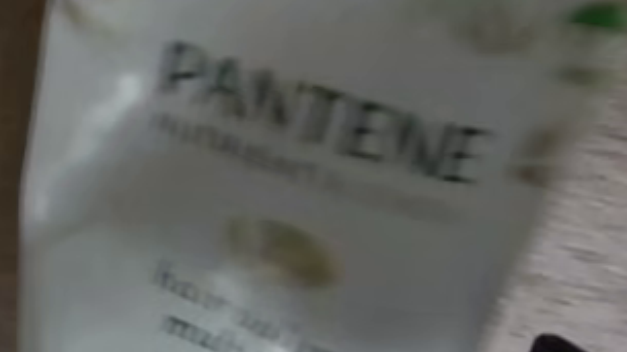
What is the distance between the camera and the surface at column 85, row 143?
About 8.1 cm from the camera.
How far into the scene is the surface at column 247, row 15, counting from the camera?
7.7 cm from the camera.
The surface at column 422, row 54: more than 3.6 cm from the lens or not? Return a boolean.
True
Could you estimate how far the surface at column 535, row 346 is from the camera?
Approximately 9.9 cm.
How far is the surface at column 294, row 103 from me, looking through this camera?
Around 8.1 cm.
What depth does the camera see the surface at column 278, row 149 at?
8.3 cm or so.
